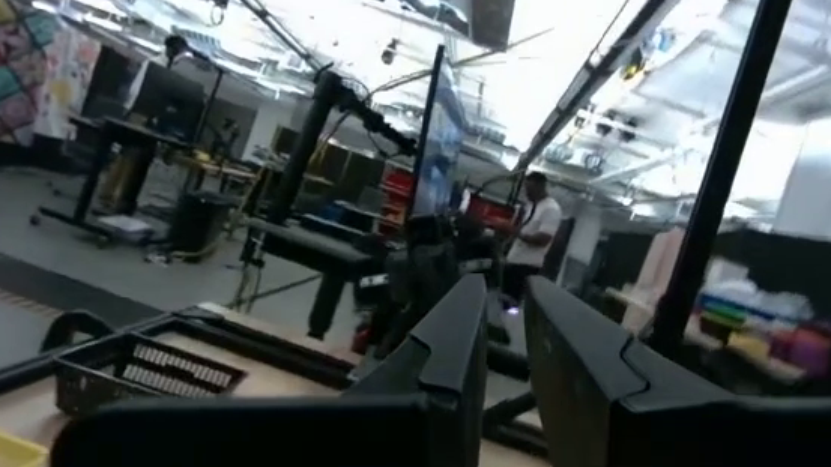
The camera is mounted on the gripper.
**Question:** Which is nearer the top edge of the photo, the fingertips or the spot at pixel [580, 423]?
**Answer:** The fingertips

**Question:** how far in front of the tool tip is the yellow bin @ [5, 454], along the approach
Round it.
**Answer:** 6 inches

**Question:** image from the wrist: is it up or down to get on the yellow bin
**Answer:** Down

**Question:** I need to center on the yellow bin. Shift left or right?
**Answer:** Left

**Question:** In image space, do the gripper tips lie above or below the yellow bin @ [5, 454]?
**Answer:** Above

